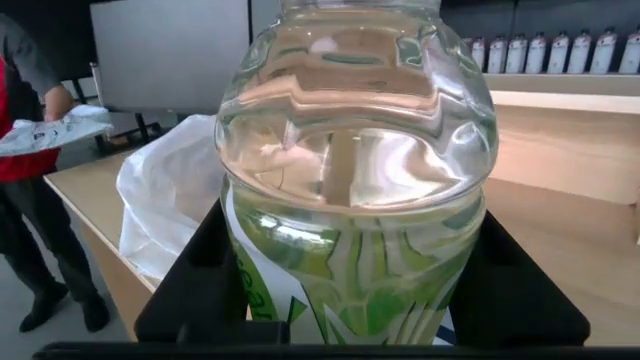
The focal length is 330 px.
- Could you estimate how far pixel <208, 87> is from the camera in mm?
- The depth at pixel <208, 87> is 808 millimeters.
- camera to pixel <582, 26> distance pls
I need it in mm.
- Measured from the camera, pixel <582, 26> is 1670 millimeters away.
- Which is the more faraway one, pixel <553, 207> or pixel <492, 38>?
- Of pixel <553, 207> and pixel <492, 38>, the one sitting further away is pixel <492, 38>.
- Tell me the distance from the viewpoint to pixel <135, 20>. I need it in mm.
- From the viewpoint of this photo, pixel <135, 20> is 863 millimeters away.
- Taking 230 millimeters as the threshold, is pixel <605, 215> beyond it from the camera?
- yep
